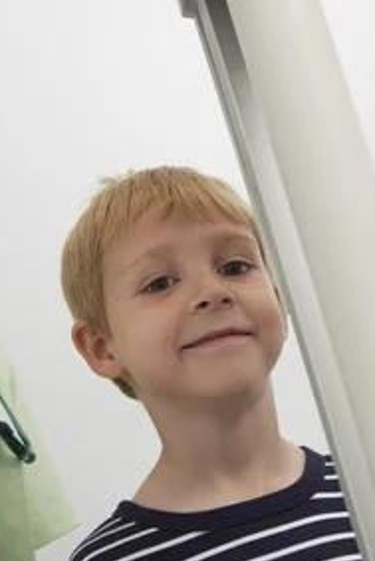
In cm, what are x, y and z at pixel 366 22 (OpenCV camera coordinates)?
(17, -25, 96)

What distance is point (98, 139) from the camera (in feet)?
3.21

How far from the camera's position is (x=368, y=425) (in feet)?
1.14

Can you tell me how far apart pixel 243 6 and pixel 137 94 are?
623 mm

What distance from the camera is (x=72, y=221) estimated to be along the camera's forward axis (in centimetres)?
95

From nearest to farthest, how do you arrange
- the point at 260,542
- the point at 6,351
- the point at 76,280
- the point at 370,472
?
the point at 370,472, the point at 260,542, the point at 76,280, the point at 6,351

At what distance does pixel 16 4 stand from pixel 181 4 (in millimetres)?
593

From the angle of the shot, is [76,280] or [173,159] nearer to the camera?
[76,280]

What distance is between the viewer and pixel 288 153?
1.22ft

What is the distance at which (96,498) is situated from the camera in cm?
88

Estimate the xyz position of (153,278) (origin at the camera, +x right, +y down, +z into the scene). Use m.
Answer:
(-0.02, 0.00, 0.64)

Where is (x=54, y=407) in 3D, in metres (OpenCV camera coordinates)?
(-0.13, 0.12, 0.90)

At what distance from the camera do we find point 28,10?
1.03m

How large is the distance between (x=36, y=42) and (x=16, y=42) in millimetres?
21

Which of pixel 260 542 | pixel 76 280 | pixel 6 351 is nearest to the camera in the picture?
pixel 260 542

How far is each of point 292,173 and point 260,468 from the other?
311mm

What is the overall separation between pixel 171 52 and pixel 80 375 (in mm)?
360

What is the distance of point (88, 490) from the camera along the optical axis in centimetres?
88

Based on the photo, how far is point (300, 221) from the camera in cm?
37

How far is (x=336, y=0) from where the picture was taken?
98cm

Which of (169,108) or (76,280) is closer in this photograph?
(76,280)

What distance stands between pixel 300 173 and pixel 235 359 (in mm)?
251

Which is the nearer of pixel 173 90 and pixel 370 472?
pixel 370 472
